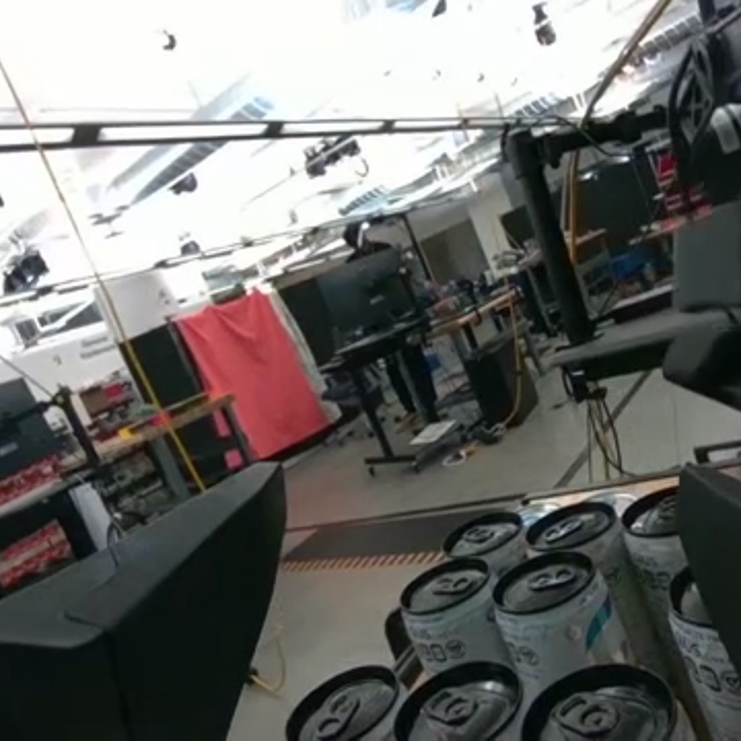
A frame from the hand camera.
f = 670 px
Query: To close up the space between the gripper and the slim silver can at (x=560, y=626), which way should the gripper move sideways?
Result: right
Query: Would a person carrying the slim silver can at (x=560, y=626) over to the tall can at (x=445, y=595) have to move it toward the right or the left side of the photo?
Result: left
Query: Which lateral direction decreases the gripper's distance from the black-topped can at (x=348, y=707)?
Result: left
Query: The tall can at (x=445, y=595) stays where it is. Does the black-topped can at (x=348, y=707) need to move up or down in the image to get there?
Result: up
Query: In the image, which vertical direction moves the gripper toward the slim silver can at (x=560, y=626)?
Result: down
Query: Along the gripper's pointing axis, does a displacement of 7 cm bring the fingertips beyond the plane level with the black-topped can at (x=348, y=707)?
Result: No
